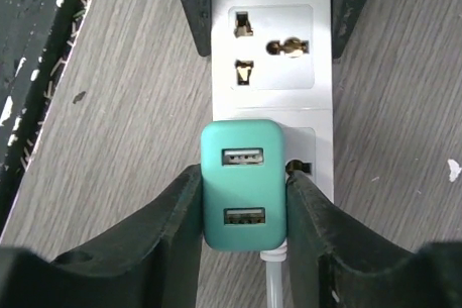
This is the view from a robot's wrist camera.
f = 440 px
The breadth of the teal USB plug at [241, 185] is about 1 inch.
